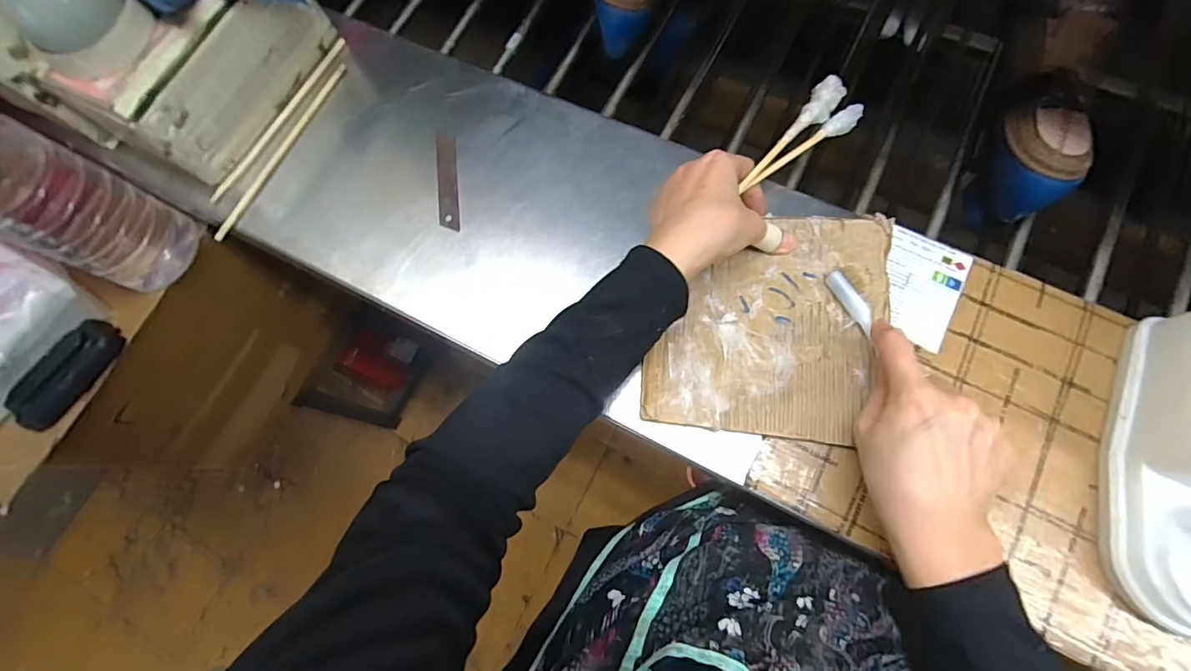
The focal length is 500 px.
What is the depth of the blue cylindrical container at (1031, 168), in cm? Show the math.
Opposite edges: (1037, 99), (1037, 212)
Real size ≈ 9.2 cm
Apparent size = 212 − 99 = 113 px
Distance from the camera = focal length × real size ÷ apparent size = 500 × 9.2 ÷ 113 = 40.7 cm
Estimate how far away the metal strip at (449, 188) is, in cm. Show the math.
Opposite edges: (445, 134), (449, 229)
Real size ≈ 8.2 cm
Apparent size = √((449 − 445)² + (229 − 134)²) = 95 px
Distance from the camera = focal length × real size ÷ apparent size = 500 × 8.2 ÷ 95 = 43.2 cm
